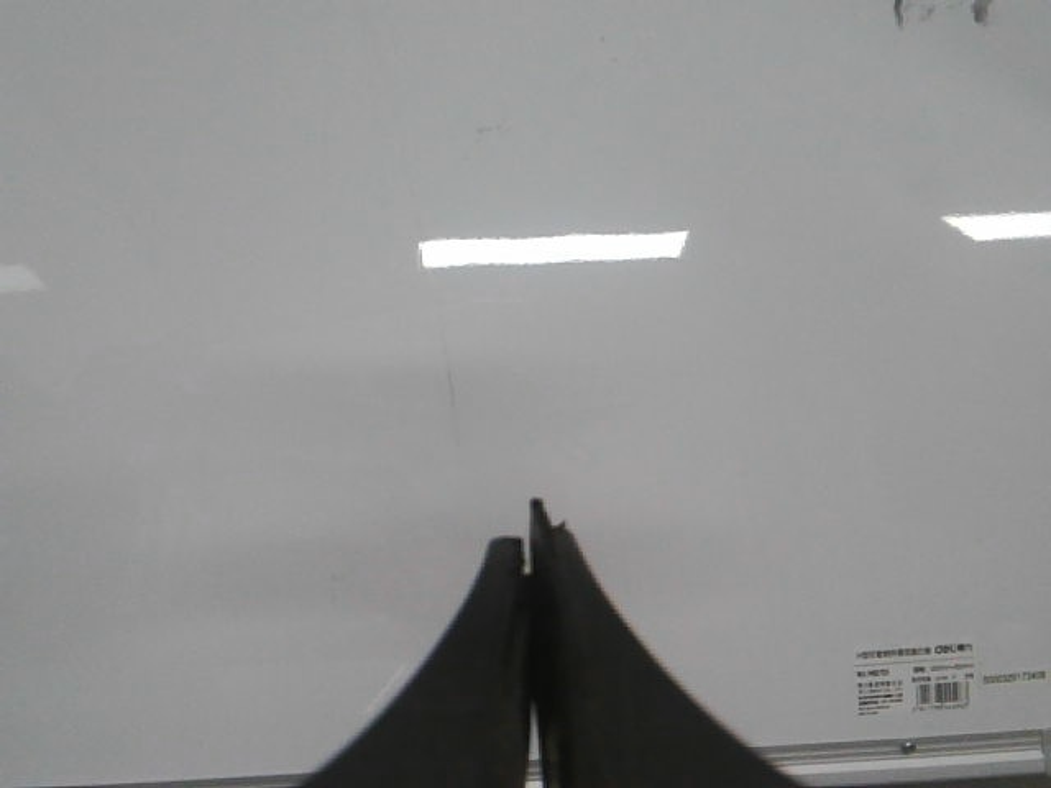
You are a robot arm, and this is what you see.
Question: Give me a length estimate for the printed label sticker seen at x=928, y=678.
Answer: About 5.0 cm.

Question: To pick up the printed label sticker seen at x=928, y=678, how wide is it across?
Answer: Roughly 2.7 cm.

Question: What's the camera's distance to the faint short stroke seen at x=447, y=378?
Answer: About 30.8 cm from the camera.

Question: What is the depth value of the printed label sticker seen at x=928, y=678?
Answer: 32.5 cm or so.

Question: Tell me how far into the scene the board seen at x=245, y=409 sits, measured from the camera.
Answer: The board seen at x=245, y=409 sits about 30.7 cm away.

